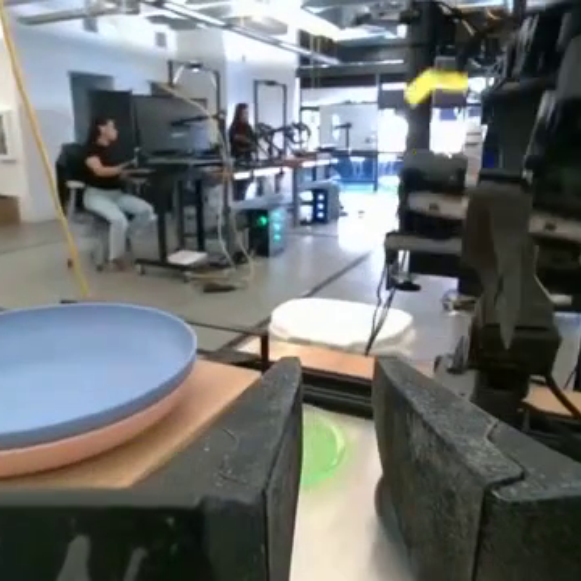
To line up with the salmon plate @ [13, 462], the gripper must shift left.
To be level with the salmon plate @ [13, 462], the gripper must still advance 11.0 cm.
On the wrist cam picture, the salmon plate @ [13, 462] is away from where the fingers aim, vertically, by 10.5 cm down.
